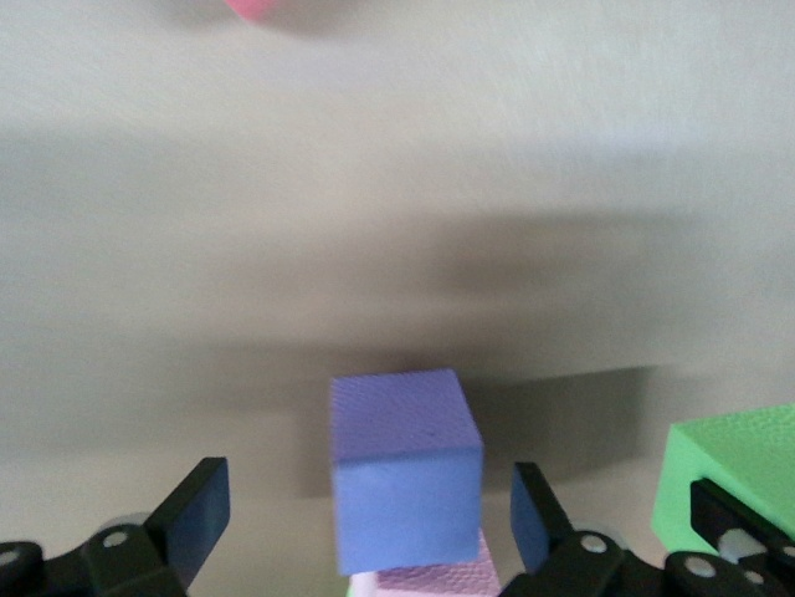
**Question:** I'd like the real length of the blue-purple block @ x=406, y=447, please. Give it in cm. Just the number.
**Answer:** 7.9

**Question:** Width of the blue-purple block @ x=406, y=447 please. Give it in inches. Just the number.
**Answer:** 2.1

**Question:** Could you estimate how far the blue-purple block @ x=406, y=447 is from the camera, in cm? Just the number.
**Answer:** 17.6

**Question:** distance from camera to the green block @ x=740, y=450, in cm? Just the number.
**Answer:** 16.2

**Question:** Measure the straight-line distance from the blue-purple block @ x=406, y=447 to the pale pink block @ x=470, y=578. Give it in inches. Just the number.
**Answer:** 3.2

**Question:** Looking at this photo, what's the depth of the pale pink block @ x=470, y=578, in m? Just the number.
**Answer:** 0.210

